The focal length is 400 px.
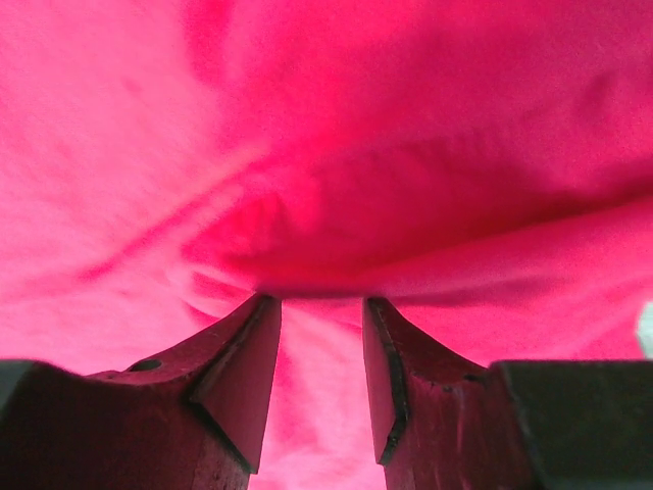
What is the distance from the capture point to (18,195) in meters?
0.129

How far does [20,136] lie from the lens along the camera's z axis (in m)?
0.120

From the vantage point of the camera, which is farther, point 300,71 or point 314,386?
point 314,386

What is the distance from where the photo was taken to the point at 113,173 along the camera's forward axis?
124 millimetres

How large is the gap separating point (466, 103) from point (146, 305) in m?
0.142

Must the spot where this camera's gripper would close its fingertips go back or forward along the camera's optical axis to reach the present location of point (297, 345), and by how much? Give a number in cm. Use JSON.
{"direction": "forward", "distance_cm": 2.6}

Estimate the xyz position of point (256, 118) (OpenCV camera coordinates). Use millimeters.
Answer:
(-21, -33, 108)

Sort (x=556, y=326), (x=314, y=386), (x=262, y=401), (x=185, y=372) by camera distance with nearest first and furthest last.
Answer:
(x=185, y=372) < (x=262, y=401) < (x=556, y=326) < (x=314, y=386)

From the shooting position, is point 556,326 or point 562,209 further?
point 556,326

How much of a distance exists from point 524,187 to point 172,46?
105mm

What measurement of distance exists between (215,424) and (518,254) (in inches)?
4.06

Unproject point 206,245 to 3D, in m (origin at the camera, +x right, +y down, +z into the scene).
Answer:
(-0.043, 0.001, 0.135)

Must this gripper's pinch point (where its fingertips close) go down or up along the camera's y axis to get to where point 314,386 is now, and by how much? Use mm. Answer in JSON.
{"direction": "down", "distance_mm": 52}

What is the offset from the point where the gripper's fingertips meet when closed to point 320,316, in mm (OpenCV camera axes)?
(0, 11, 13)

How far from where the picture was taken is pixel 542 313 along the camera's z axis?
6.19 inches

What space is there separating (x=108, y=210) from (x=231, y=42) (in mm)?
72

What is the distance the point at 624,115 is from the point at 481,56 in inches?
1.74

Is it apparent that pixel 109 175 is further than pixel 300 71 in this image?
Yes

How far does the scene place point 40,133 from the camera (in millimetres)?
119

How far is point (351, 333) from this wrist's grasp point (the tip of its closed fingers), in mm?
32

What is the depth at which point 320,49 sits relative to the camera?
0.098 meters

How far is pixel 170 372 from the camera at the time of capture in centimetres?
7.0

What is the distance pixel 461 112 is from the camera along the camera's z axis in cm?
10.7

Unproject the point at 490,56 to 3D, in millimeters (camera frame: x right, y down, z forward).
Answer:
(38, -46, 98)

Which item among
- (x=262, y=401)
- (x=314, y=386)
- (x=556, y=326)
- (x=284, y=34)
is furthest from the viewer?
(x=314, y=386)

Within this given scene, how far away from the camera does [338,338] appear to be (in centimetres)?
17.3

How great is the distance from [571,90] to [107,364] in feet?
0.702
